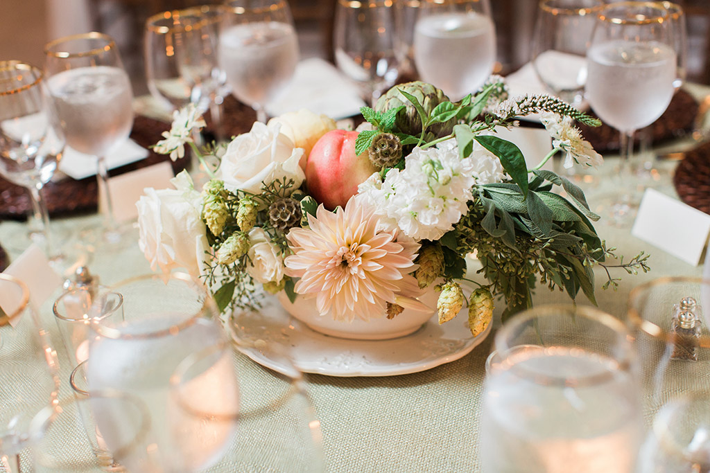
Input: Which is the far one, the wine glass at pixel <91, 102> or the folded white napkin at pixel <319, 91>?
Output: The folded white napkin.
Input: does the white scalloped plate at pixel <356, 352> sit closer to the lens than the woven placemat at pixel <659, 129> does
True or false?
Output: True.
Input: Say whether the green artichoke is located less than 50 cm from the camera that shot this. True or false?
Output: False.
Input: Where along the depth axis is the spot at <292, 211>, counting from the camera (centimetres)? Roughly is fine.
Output: 92 cm.
Input: What distance is the spot at <582, 362> from the camera at (centimetres)? Roughly is fine.
Output: 71 cm.
Input: how far between the folded white napkin at pixel <319, 91> and the wine glass at pixel <91, 102>
Use centimetres. Roughly is fine.
Output: 38 cm.
Input: is the camera less than 62 cm away from the spot at <370, 349>
True or false?
Output: False.
